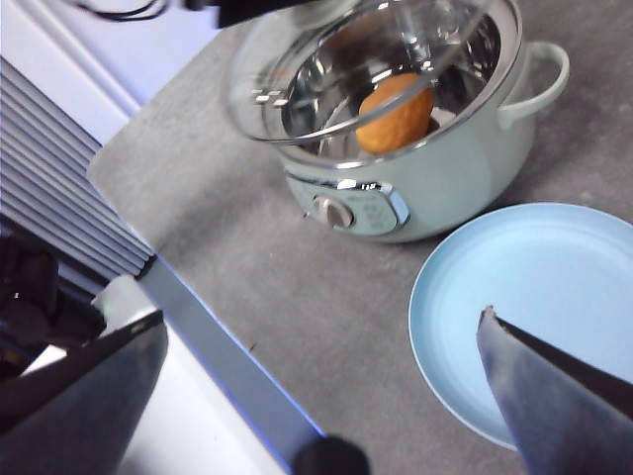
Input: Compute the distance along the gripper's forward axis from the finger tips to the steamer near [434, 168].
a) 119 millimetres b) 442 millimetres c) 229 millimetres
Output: c) 229 millimetres
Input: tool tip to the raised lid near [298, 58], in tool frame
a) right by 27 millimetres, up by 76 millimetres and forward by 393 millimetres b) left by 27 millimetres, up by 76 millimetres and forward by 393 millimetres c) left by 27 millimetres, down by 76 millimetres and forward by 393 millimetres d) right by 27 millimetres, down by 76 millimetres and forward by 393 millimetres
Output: b) left by 27 millimetres, up by 76 millimetres and forward by 393 millimetres
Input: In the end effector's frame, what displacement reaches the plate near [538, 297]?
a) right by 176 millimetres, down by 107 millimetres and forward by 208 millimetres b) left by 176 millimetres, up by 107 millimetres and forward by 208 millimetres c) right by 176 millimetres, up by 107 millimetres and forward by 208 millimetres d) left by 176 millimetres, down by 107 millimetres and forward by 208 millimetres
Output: a) right by 176 millimetres, down by 107 millimetres and forward by 208 millimetres
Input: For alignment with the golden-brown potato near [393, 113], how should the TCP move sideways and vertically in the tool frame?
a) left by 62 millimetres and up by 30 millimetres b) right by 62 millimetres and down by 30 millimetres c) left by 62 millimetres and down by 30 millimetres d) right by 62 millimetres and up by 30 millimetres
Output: d) right by 62 millimetres and up by 30 millimetres
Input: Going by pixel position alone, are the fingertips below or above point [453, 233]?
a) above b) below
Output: b) below
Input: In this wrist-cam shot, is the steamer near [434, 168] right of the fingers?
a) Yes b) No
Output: a) Yes
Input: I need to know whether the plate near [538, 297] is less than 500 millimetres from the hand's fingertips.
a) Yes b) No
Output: a) Yes
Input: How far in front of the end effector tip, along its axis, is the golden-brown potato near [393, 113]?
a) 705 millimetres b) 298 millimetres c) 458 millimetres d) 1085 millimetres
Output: b) 298 millimetres
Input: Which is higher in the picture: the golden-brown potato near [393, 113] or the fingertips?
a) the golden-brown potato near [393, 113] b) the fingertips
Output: a) the golden-brown potato near [393, 113]
